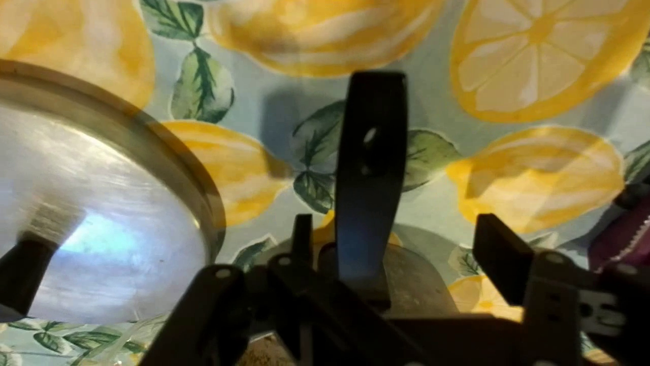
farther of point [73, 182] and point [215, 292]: Point [73, 182].
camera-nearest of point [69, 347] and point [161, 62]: Point [161, 62].
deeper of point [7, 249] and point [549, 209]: Point [549, 209].
